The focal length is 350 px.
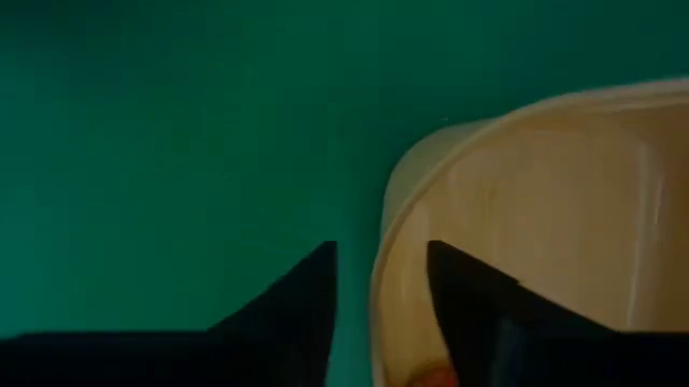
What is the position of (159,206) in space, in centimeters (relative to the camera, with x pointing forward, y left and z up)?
(19.9, 10.7, -0.6)

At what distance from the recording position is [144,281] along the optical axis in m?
0.210

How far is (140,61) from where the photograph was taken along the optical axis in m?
0.179

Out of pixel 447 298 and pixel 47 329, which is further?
pixel 47 329

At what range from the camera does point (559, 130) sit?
18.0 centimetres

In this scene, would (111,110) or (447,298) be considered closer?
(447,298)

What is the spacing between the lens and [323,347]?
0.271 ft

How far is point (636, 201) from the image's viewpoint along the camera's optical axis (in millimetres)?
197

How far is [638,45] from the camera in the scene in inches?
7.27

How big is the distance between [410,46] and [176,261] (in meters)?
0.181

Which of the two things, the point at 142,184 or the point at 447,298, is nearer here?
the point at 447,298

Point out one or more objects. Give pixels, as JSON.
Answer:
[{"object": "bin wall", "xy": [390, 232]}]

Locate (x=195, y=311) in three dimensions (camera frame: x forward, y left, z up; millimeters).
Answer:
(216, 95, -72)

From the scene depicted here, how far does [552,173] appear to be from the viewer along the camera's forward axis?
0.616 ft

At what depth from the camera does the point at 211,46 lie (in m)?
0.178

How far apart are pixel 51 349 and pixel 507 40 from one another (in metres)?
0.210

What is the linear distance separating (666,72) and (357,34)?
0.558 feet

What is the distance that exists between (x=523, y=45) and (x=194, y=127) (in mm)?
182
